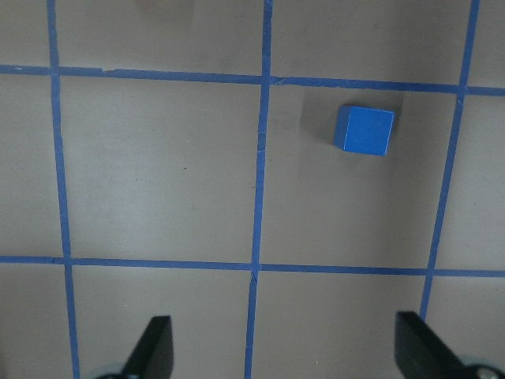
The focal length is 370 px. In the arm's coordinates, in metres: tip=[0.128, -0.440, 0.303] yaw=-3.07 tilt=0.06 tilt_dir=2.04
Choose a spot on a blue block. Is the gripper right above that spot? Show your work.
Blue block: pixel (364, 128)
Where the gripper would land: (257, 193)
Offset right in the picture ~ 0.116 m
Offset up in the picture ~ 0.079 m
Picture right, in the arm's axes = (cos(yaw), sin(yaw)) = (cos(-3.07), sin(-3.07)) = (-0.997, -0.072)
Picture up, in the arm's axes = (-sin(yaw), cos(yaw)) = (0.072, -0.997)
Move = offset right * picture right + offset up * picture up = 0.116 * (-0.997, -0.072) + 0.079 * (0.072, -0.997) = (-0.110, -0.087) m
Goal = tip + move = (0.128, -0.440) + (-0.110, -0.087) = (0.018, -0.527) m
Length of the move = sqrt((-0.110)**2 + (-0.087)**2) = 0.140 m
Lined up (within 0.02 m)? 0.140 >= 0.02, so no
